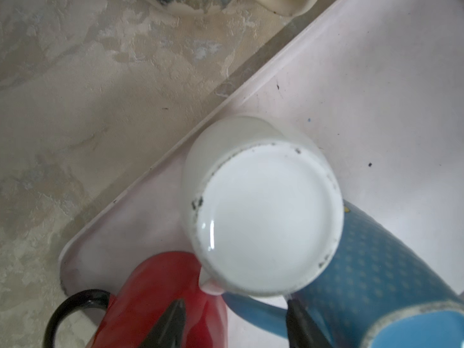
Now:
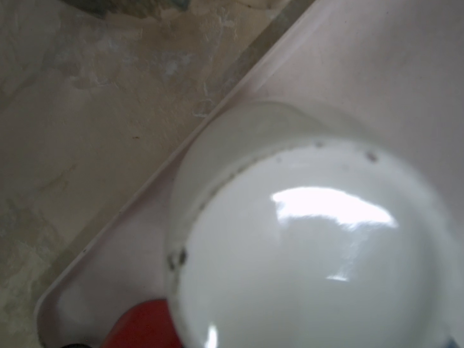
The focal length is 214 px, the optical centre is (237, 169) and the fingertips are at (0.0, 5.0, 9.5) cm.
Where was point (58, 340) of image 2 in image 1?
[77, 287]
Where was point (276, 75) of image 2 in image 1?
[285, 69]
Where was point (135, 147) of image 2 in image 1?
[164, 117]
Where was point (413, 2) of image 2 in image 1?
[386, 26]
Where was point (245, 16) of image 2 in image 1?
[263, 20]
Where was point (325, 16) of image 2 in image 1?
[324, 28]
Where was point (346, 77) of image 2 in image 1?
[336, 76]
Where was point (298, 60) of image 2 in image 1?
[302, 59]
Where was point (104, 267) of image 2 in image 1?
[126, 221]
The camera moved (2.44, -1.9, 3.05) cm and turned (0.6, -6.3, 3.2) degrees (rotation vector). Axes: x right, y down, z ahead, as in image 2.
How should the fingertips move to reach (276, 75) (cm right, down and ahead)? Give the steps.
Same point in image 1: (285, 69)
Lens distortion: small
Corrected for the turn = (285, 69) rotated by (-0.6, 6.3, -3.2) degrees = (304, 66)
Shift in x = 304 - 276 = 28 px
Pixels from centre = 304 - 237 = 67 px
Depth = (focal length · move right - pixels from centre · move ahead) / shift = (214 · 2.44 - 67 · 3.05) / 28 = (522.16 - 204.35) / 28 = 317.81 / 28 = 11.4 cm
Right of the camera ≈ 2.0 cm
Down from the camera ≈ -4.7 cm
Offset = (right, down, depth) - fingertips = (2.0, -4.7, 11.4) - (0.0, 5.0, 9.5) = (2.0, -9.7, 1.9) cm
If I closed now, would that point be between the fingertips? no
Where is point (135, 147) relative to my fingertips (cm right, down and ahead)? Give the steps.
Same point in image 1: (164, 117)
Lens distortion: small
Corrected for the turn = (164, 117) rotated by (-0.6, 6.3, -3.2) degrees = (187, 124)
Shift in x = 187 - 135 = 52 px
Pixels from centre = 187 - 237 = -50 px
Depth = (focal length · move right - pixels from centre · move ahead) / shift = (214 · 2.44 - (-50) · 3.05) / 52 = (522.16 - (-152.5)) / 52 = 674.66 / 52 = 13.0 cm
Right of the camera = (x - centre x) · depth / focal length = (135 - 237) · 13.0 / 214 = -6.2 cm
Down from the camera = (y - centre y) · depth / focal length = (147 - 169) · 13.0 / 214 = -1.3 cm
Offset = (right, down, depth) - fingertips = (-6.2, -1.3, 13.0) - (0.0, 5.0, 9.5) = (-6.2, -6.3, 3.5) cm
If I closed now, would that point be between the fingertips? no
